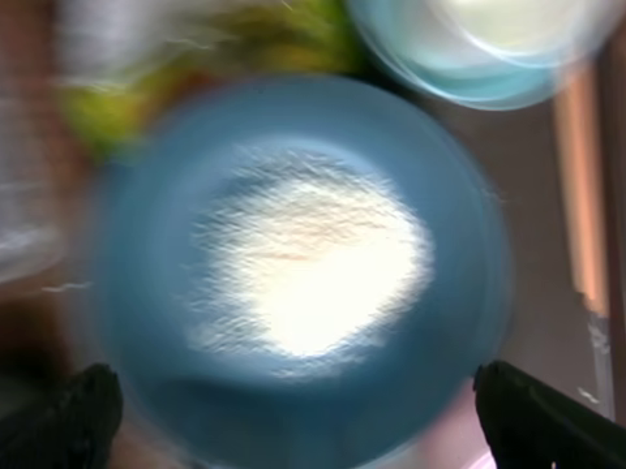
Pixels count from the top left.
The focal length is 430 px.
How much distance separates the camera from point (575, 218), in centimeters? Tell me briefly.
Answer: The range from the camera to point (575, 218) is 26.8 cm.
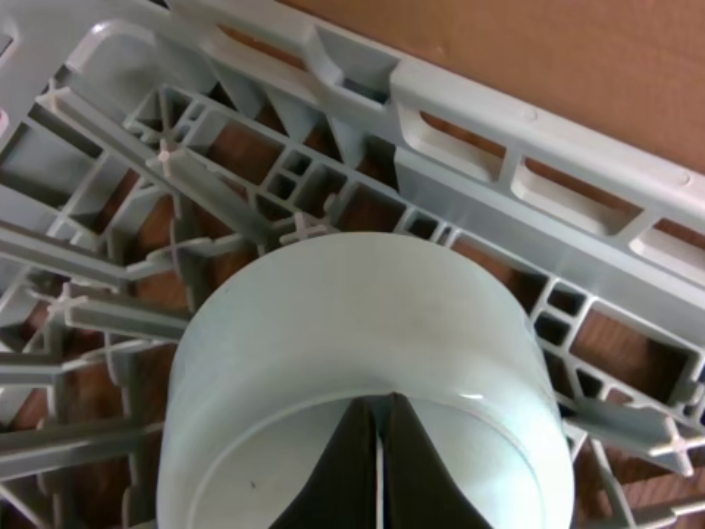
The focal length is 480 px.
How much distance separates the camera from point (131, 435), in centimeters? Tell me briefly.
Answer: The range from the camera to point (131, 435) is 20.3 cm.
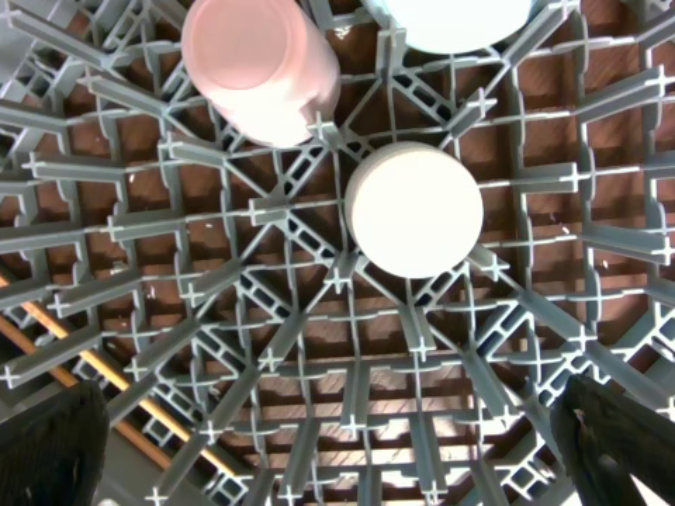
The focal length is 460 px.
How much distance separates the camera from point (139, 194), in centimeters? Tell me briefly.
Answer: The range from the camera to point (139, 194) is 31.8 cm.
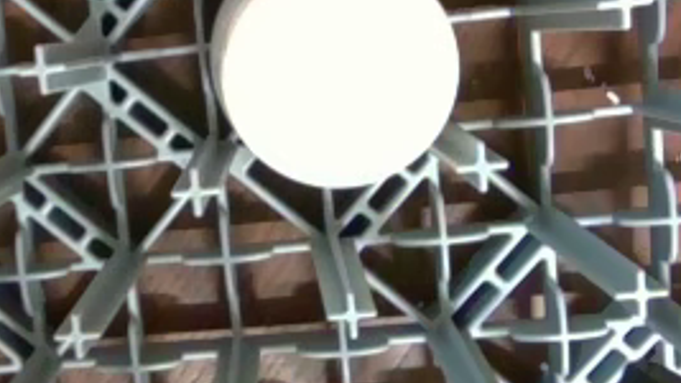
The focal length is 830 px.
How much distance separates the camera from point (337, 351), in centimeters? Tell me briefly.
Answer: The range from the camera to point (337, 351) is 31.2 cm.
